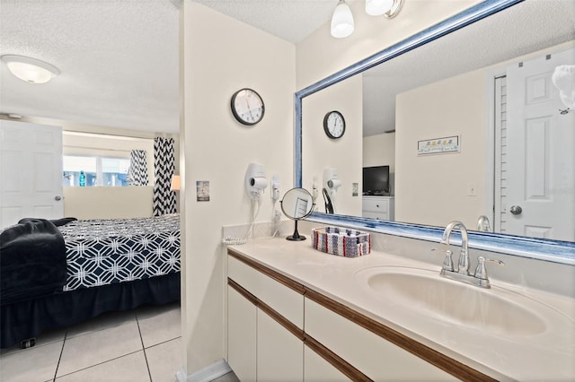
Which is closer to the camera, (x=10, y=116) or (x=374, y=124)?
(x=374, y=124)

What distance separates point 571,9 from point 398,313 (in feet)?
3.87

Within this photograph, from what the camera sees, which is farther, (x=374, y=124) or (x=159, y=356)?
(x=159, y=356)

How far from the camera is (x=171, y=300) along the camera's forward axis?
2479mm

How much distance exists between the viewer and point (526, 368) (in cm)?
51

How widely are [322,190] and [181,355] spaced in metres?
1.42

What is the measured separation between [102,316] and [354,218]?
2492 mm

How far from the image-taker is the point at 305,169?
194 cm

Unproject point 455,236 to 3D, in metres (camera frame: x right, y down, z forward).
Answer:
(0.75, 0.20, 1.12)

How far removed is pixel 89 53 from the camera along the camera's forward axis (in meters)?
2.21

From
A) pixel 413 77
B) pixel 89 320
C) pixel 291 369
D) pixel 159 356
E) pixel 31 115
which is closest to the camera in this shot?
pixel 291 369

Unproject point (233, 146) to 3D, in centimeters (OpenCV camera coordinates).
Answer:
(-36, -30, 170)

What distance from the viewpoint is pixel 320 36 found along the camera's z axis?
1797 mm

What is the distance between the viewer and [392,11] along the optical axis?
131 centimetres

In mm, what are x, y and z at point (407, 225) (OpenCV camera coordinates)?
(620, 179, 1311)

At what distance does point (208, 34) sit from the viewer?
5.20 feet

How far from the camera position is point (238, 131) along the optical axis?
1.72 meters

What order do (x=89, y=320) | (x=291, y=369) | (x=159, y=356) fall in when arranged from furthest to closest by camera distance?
(x=89, y=320) > (x=159, y=356) > (x=291, y=369)

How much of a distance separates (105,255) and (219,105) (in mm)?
1644

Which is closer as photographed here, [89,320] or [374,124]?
[374,124]

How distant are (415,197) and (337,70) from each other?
98 cm

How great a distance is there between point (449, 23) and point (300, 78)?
1.05 metres

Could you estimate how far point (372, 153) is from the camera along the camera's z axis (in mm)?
1505
